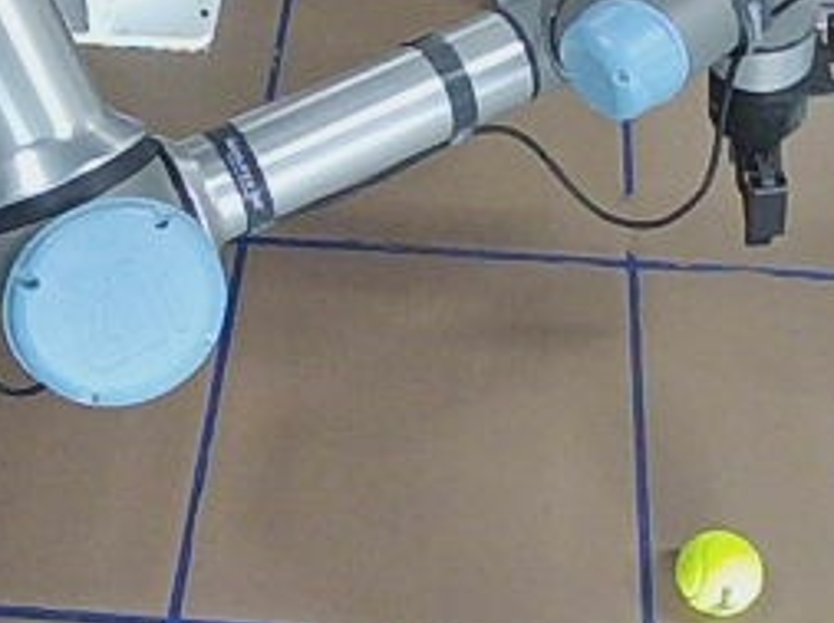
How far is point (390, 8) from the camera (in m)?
1.452
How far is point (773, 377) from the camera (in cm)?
115.9
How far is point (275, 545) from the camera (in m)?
1.062
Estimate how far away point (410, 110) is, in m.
0.846
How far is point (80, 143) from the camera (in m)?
0.633
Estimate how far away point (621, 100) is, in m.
0.783
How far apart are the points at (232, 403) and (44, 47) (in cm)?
56.9
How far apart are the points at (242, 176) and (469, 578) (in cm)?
43.2
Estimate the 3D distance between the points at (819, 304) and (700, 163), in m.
0.206
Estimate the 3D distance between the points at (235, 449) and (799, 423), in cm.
52.2
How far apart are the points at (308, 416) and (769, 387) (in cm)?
43.7
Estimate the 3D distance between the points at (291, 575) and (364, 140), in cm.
41.1
